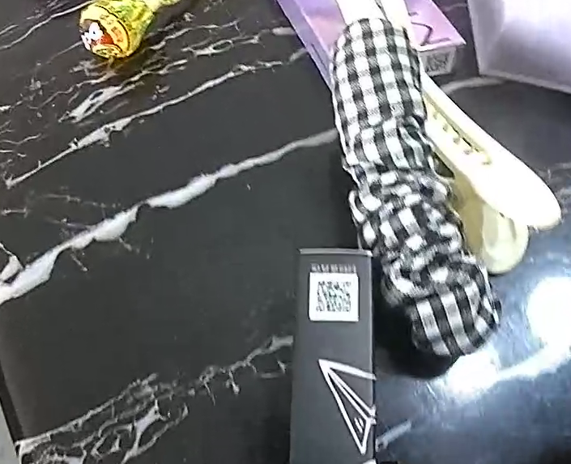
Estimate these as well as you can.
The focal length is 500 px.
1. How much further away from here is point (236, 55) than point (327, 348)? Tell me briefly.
The distance from the camera to point (236, 55) exceeds that to point (327, 348) by 0.08 meters.
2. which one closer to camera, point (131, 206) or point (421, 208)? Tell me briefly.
Comparing how far point (131, 206) and point (421, 208) are from the camera, the nearer is point (421, 208).
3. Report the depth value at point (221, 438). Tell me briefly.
Seen from the camera, point (221, 438) lies at a depth of 0.12 meters.
